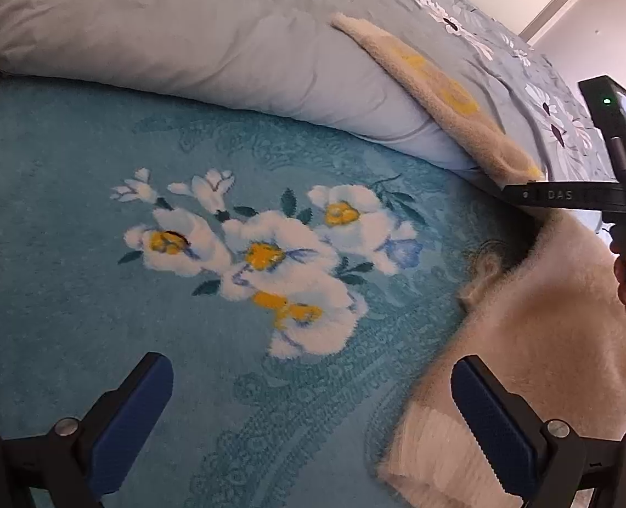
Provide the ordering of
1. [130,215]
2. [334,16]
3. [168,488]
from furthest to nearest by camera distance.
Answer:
[334,16] > [130,215] > [168,488]

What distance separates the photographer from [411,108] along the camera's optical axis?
302mm

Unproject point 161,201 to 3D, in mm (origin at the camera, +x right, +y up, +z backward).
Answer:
(-105, 36, -214)

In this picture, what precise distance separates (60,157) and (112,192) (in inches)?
2.36

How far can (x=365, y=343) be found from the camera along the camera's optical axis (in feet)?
0.746

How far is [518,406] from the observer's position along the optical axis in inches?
2.97

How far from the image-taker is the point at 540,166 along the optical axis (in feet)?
1.255

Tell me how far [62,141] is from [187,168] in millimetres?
111

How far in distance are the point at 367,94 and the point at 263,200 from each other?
145 millimetres

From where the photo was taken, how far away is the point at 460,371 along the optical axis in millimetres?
106

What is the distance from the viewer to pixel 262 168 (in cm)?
25.5

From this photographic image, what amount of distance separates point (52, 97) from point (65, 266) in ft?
0.545

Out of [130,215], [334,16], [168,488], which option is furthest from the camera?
[334,16]

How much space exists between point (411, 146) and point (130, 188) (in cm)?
25.4

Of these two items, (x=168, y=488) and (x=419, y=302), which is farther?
(x=419, y=302)

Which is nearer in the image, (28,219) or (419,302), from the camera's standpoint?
(28,219)

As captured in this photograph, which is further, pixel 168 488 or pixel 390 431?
pixel 390 431

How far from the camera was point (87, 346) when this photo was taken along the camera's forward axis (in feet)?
0.526

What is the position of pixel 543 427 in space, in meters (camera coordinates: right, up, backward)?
(0.061, -0.046, -0.065)

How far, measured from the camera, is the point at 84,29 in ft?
0.611

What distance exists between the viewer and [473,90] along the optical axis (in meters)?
0.387

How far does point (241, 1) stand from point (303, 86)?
0.450 ft

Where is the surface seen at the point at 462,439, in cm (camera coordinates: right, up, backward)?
(10.6, -13.1, -19.5)
